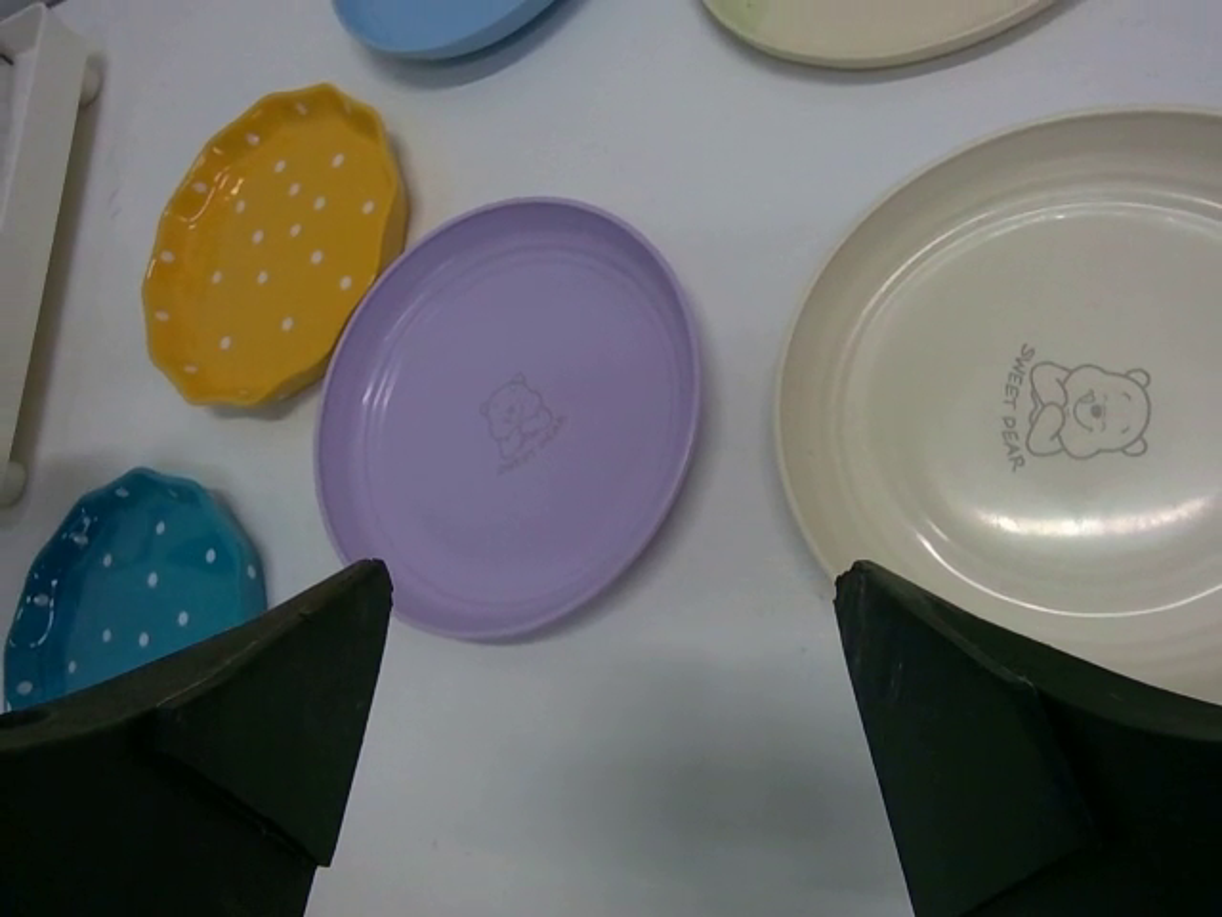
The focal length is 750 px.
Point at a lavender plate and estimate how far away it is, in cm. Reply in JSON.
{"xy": [506, 428], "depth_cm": 34.5}
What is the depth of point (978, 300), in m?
0.270
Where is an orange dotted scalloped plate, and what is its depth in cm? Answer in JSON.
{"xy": [287, 218], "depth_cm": 43.8}
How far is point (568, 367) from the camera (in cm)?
33.8
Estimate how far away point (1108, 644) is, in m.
0.233
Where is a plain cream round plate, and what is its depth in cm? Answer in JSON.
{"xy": [999, 392], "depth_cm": 26.2}
